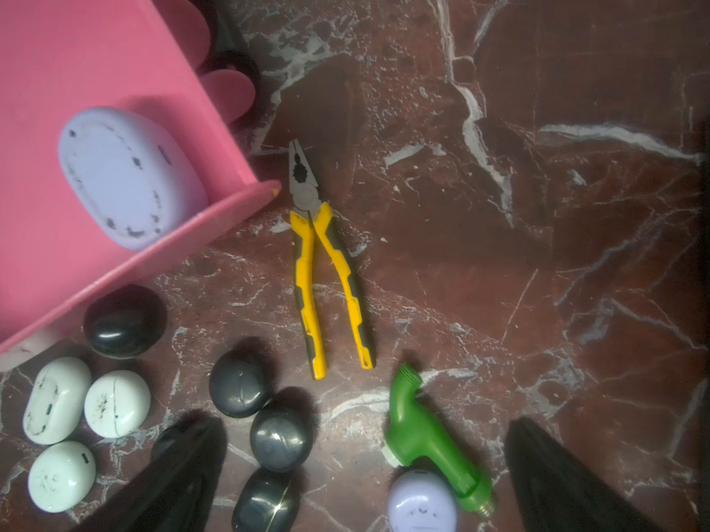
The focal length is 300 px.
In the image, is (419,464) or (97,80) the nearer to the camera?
(97,80)

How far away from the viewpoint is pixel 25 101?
14.4cm

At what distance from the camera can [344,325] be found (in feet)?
0.804

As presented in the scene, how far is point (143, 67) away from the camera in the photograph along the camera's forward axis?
13.9 centimetres

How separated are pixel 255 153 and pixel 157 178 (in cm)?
15.0

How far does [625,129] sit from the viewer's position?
0.220 metres

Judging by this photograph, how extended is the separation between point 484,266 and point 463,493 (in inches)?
5.94

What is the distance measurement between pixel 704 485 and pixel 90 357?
488 millimetres

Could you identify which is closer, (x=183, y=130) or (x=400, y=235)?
(x=183, y=130)

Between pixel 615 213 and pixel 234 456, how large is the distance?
35.1cm

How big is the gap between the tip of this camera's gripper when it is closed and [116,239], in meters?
0.121

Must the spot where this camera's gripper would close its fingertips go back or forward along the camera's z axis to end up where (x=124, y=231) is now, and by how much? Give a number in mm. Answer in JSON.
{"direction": "forward", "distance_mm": 28}

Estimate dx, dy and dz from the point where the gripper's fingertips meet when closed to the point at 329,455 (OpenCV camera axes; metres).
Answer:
(-0.023, 0.093, 0.148)

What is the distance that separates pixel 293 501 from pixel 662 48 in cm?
42.5

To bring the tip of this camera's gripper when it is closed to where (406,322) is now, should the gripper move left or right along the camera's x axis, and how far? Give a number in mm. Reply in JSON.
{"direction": "right", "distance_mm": 38}

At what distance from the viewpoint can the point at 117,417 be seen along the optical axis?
0.803ft

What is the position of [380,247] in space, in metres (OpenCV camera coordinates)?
(0.021, -0.014, 0.243)

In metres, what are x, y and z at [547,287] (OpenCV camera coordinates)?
(0.147, 0.015, 0.225)

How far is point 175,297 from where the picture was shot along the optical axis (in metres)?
0.265

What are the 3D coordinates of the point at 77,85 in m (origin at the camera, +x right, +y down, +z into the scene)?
(-0.130, -0.079, 0.142)

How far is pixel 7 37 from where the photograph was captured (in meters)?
0.143

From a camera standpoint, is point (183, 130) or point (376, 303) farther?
point (376, 303)

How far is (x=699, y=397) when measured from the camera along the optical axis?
0.685 ft

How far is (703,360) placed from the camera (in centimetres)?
20.9

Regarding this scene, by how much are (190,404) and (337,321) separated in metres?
0.143
